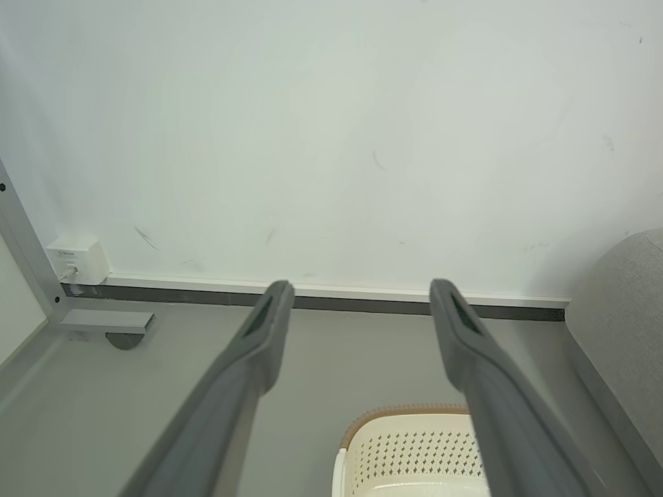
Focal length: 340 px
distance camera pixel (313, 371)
It's roughly 67.1 centimeters from the lens.
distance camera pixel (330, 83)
It's roughly 57.2 centimeters from the lens.
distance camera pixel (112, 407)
It's roughly 59.3 centimeters from the lens.
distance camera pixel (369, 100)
It's roughly 58.2 centimeters from the lens.
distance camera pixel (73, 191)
It's roughly 69.8 centimeters from the lens.
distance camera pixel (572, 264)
It's roughly 72.8 centimeters from the lens.
